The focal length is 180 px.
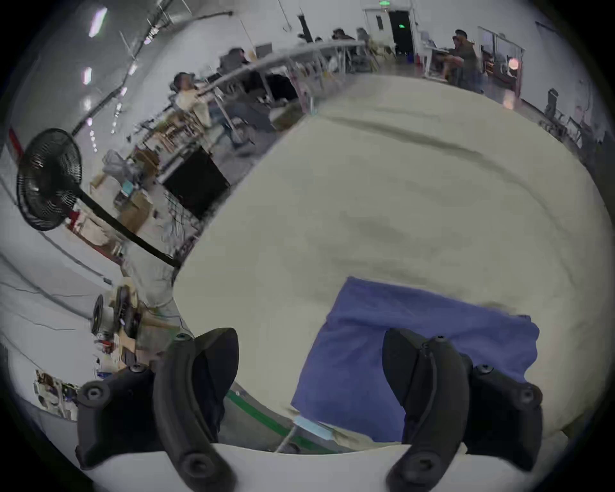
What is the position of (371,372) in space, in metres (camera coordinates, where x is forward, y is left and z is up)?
(0.169, -0.072, -0.144)

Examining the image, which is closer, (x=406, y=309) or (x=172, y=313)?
(x=406, y=309)

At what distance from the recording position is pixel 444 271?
19.9 cm

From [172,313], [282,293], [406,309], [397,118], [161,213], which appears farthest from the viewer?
[161,213]

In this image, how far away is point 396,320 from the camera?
189 mm

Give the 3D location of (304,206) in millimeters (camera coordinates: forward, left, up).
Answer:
(317, 6, 71)

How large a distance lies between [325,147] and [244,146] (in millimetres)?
1667

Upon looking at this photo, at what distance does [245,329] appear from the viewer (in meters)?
0.24

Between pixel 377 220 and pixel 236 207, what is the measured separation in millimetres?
286

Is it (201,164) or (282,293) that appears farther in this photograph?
(201,164)

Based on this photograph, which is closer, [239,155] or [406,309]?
[406,309]

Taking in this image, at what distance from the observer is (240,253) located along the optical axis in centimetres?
30.8

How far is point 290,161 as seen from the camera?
401 millimetres

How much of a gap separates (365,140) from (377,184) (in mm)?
156

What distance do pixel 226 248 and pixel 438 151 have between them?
19.48 inches

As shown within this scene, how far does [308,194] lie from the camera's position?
1.077 feet

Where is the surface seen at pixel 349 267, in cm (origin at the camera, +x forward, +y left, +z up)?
(24.3, -5.7, -2.8)

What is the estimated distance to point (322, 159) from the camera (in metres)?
0.37

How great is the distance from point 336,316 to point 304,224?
0.15 m

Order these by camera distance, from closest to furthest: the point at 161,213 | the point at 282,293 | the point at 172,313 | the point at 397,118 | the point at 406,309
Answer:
the point at 406,309, the point at 282,293, the point at 397,118, the point at 172,313, the point at 161,213

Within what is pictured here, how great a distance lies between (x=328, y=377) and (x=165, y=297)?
4.068ft

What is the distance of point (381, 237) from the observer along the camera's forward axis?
250 millimetres

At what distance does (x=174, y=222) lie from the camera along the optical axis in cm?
133.8
